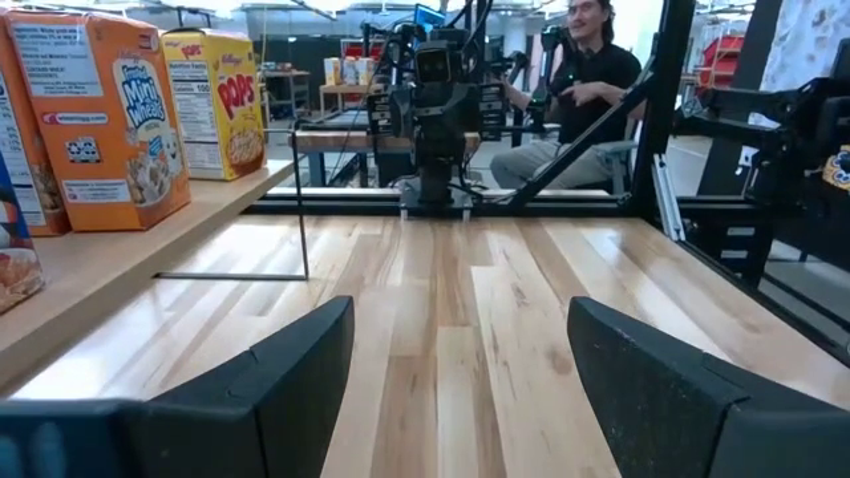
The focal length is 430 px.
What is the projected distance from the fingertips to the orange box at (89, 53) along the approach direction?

15.0 centimeters

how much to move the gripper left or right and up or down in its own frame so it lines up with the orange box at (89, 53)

19.1 centimeters left, then 7.3 centimeters up

